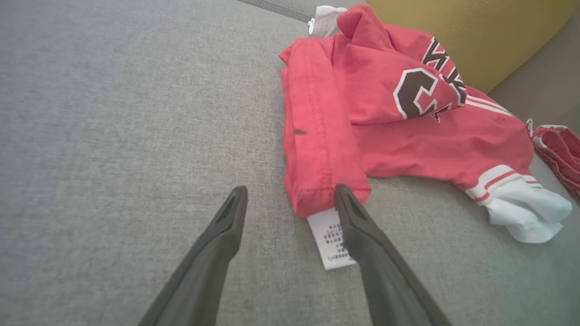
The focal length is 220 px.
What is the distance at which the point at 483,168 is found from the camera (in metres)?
0.199

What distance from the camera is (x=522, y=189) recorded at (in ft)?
0.656

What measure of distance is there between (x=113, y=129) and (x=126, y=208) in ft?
0.157

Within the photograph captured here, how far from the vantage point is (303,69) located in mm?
147

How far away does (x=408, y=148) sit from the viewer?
0.175 m

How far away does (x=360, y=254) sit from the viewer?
7.8 centimetres

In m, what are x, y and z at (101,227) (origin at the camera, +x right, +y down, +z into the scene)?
(-0.082, 0.024, 0.094)

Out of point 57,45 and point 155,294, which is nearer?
point 155,294

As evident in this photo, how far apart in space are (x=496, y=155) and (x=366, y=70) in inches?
6.65

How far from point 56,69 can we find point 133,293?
140 mm

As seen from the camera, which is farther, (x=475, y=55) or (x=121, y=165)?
(x=475, y=55)

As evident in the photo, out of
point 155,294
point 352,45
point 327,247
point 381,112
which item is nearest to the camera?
point 155,294

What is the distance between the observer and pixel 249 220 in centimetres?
11.8

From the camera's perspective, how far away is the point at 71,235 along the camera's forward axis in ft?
0.290

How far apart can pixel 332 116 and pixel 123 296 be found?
13.2cm

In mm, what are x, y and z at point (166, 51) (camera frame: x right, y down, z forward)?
(-94, -92, 164)

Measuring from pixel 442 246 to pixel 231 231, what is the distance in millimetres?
156

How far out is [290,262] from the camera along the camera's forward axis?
11.5 cm

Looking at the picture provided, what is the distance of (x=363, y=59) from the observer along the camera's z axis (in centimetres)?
17.4

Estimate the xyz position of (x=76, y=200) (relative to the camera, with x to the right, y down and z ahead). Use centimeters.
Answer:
(-9.5, 1.2, 9.5)

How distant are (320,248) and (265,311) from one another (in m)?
0.042

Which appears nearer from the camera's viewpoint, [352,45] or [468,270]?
[468,270]

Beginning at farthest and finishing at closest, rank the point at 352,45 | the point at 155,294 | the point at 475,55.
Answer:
the point at 475,55, the point at 352,45, the point at 155,294
